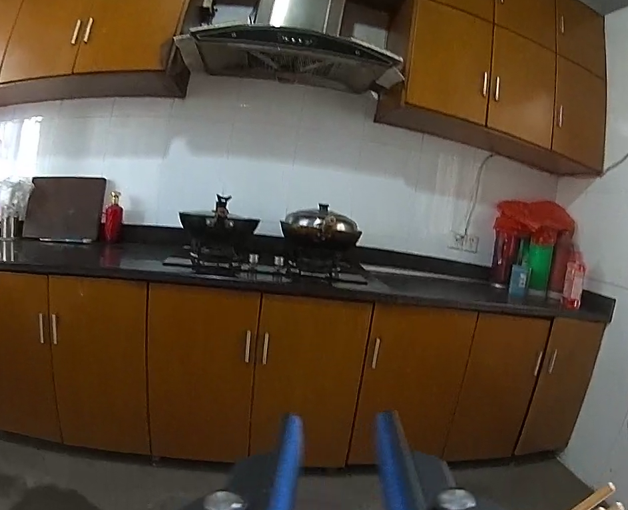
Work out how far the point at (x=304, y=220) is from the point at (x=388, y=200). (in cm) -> 56.6 cm
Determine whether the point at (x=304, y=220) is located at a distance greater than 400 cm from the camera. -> no
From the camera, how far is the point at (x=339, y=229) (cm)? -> 151.6 cm
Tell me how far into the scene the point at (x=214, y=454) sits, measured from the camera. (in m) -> 1.334 m
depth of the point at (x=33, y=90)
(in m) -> 1.418 m
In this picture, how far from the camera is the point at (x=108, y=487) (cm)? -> 114.1 cm
